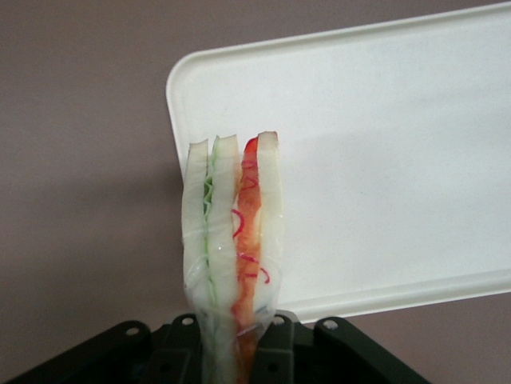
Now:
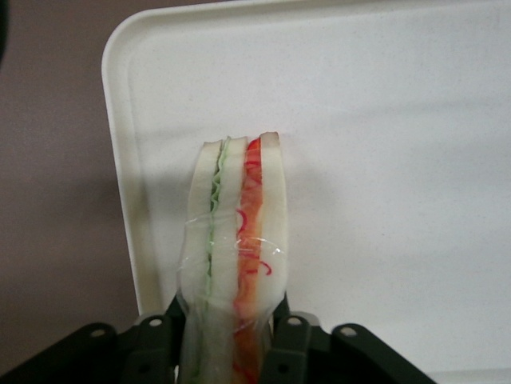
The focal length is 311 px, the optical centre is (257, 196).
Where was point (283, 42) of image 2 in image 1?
[286, 66]
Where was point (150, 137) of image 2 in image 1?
[200, 136]
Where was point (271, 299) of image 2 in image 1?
moved
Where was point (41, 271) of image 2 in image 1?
[128, 234]
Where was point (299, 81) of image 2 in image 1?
[299, 92]
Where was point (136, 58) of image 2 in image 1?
[187, 83]
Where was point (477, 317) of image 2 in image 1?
[427, 244]
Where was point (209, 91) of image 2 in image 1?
[238, 103]
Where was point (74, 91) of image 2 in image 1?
[146, 108]
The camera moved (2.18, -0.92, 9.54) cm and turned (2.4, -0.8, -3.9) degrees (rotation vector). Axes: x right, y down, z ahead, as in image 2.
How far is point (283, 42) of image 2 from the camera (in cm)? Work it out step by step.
Match in image 1: (286, 66)
Lens distortion: small
With the camera's turn undone = (286, 66) rotated by (-2.4, 0.8, 3.9) degrees = (298, 83)
Disparity in y = 83 - 42 = 41 px
Pixels from centre = 83 - 196 = -113 px
Depth = (focal length * move down - pixels from centre * move ahead) / disparity = (311 * (-0.92) - (-113) * 9.54) / 41 = (-286.12 - (-1078.02)) / 41 = 791.9 / 41 = 19.3 cm
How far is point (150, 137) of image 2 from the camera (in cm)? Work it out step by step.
Match in image 1: (200, 136)
Lens distortion: small
With the camera's turn undone = (200, 136) rotated by (-2.4, 0.8, 3.9) degrees = (209, 146)
Disparity in x = 209 - 150 = 59 px
Pixels from centre = 209 - 257 = -48 px
Depth = (focal length * move right - pixels from centre * move ahead) / disparity = (311 * 2.18 - (-48) * 9.54) / 59 = (677.98 - (-457.92)) / 59 = 1135.9 / 59 = 19.3 cm
